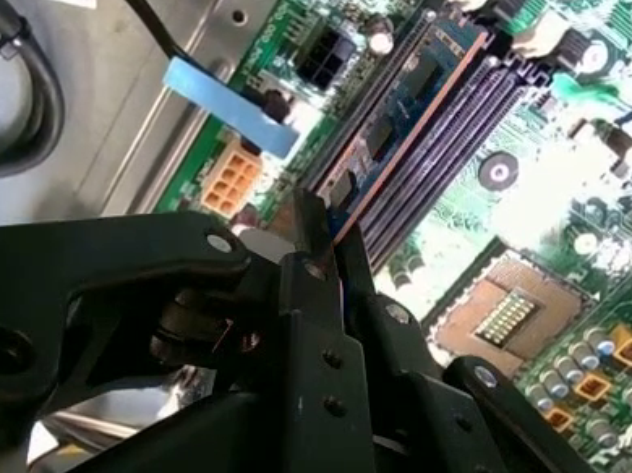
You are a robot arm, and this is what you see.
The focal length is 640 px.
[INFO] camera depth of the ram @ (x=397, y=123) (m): 0.151
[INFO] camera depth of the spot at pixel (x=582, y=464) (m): 0.103
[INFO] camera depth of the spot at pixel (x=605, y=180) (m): 0.197
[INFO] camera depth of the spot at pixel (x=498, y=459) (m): 0.087
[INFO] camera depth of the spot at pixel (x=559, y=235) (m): 0.205
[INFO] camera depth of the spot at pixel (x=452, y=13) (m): 0.157
